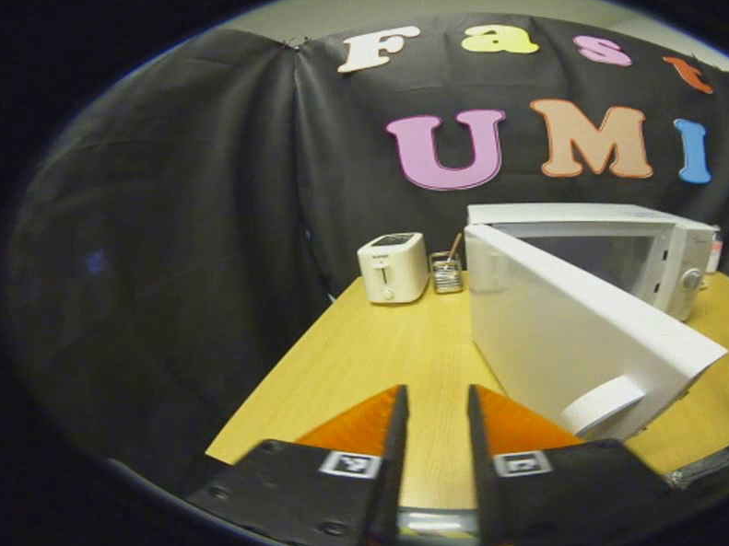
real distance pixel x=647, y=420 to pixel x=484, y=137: 29 in.
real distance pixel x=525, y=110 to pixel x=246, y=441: 36 in.
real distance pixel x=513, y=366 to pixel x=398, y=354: 9 in.
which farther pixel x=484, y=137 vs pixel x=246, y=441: Pixel x=484, y=137.
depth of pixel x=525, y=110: 21 in.
